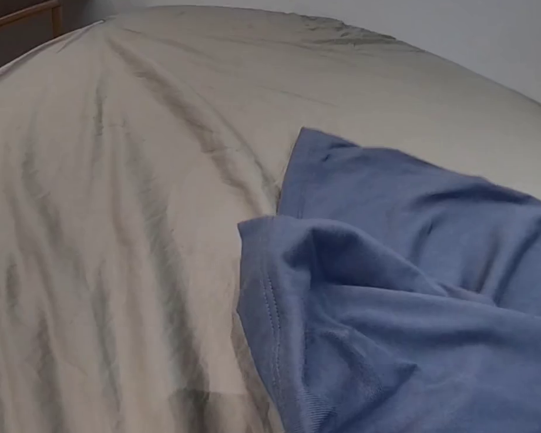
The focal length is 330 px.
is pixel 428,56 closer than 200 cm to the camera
yes
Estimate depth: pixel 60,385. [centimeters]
I'd estimate 13.8 cm.
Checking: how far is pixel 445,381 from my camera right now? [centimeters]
13.7 cm, roughly.
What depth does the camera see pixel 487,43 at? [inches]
Around 38.2 in.
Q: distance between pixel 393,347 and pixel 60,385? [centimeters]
My estimate is 17.7 cm.
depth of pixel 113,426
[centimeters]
Its depth is about 12.7 cm.
